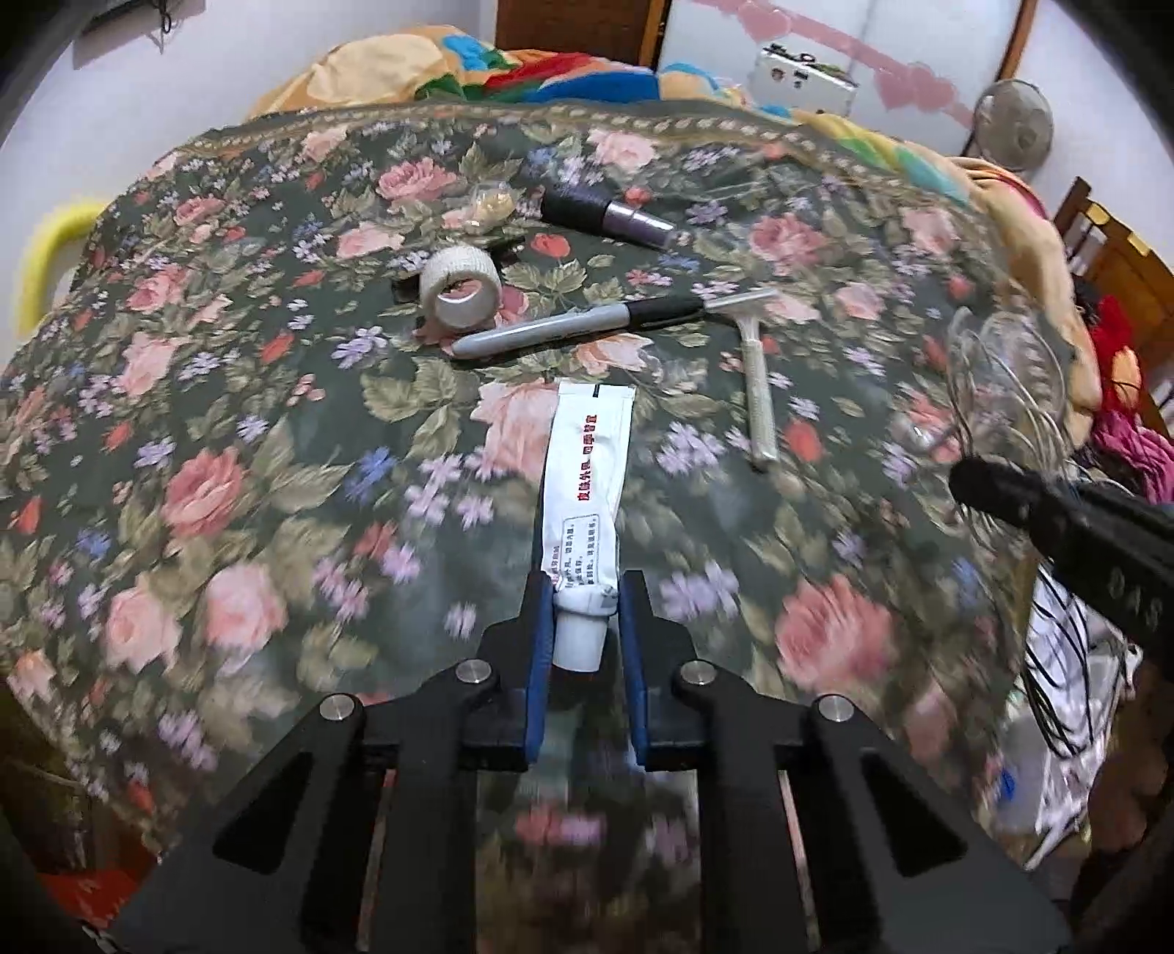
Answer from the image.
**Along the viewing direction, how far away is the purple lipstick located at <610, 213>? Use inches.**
9.6 inches

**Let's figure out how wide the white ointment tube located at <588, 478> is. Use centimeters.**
2.2 centimeters

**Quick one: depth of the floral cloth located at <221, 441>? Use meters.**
0.156 meters

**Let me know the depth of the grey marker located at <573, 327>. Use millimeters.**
195 millimeters

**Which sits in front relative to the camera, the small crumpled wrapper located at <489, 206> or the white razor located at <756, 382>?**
The white razor

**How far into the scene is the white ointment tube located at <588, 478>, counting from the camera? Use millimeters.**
144 millimeters

